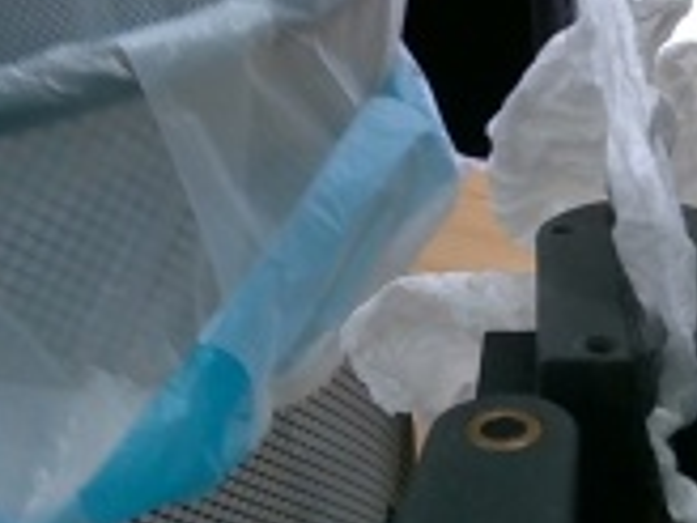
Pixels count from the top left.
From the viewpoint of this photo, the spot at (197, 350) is 6.2 inches away.
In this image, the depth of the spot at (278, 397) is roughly 7.1 inches.
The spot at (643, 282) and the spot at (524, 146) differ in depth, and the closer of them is the spot at (643, 282).
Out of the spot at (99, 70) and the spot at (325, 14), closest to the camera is the spot at (99, 70).
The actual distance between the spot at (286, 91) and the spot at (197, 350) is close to 2.1 inches.
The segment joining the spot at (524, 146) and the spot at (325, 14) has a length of 2.4 inches.
